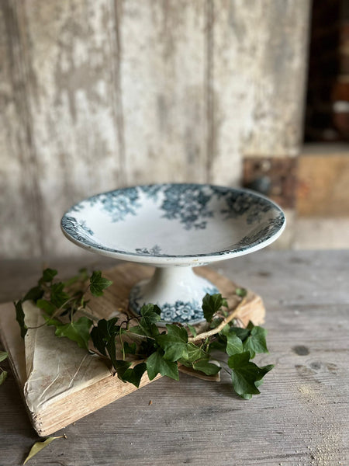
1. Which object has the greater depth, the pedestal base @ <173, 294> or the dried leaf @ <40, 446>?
The pedestal base.
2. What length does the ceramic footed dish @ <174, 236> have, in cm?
21.8 centimetres.
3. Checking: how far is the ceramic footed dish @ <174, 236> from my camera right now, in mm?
696 millimetres.
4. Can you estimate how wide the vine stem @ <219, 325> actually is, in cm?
0.5 centimetres.
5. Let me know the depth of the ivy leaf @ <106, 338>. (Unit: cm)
60.5 centimetres.
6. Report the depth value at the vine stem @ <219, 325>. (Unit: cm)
64.4 centimetres.
